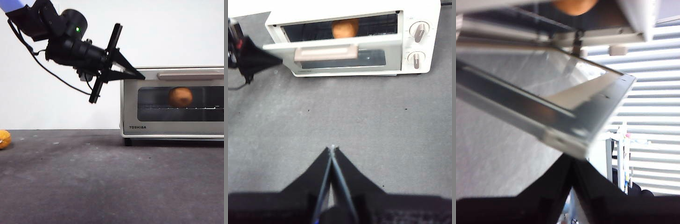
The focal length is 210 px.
If I'm looking through this camera, how far away is the spot at pixel (360, 177)? Use a full sentence.
=> The estimated depth of the spot at pixel (360, 177) from the camera is 9.3 centimetres.
Which one's further back, the potato near (344, 28) or the spot at pixel (336, 167)? Use a full sentence.
=> Measured from the camera, the farther of the potato near (344, 28) and the spot at pixel (336, 167) is the potato near (344, 28).
Estimate the distance from the camera to the spot at pixel (339, 212). Use a full sentence.
=> The distance between the camera and the spot at pixel (339, 212) comes out to 9.4 centimetres.
How far away does the spot at pixel (265, 207) sit from the point where this was shot? Use a full sentence.
=> The spot at pixel (265, 207) sits 5.2 centimetres from the camera.
Quick one: the spot at pixel (338, 129) or the spot at pixel (242, 37), which is farther out from the camera? Use a full sentence.
=> Between the spot at pixel (242, 37) and the spot at pixel (338, 129), the greater distance from the camera belongs to the spot at pixel (338, 129).
What's the straight distance from the spot at pixel (360, 177) over to the potato near (344, 28)? Use a full sentence.
=> The distance separating the spot at pixel (360, 177) and the potato near (344, 28) is roughly 43.5 centimetres.
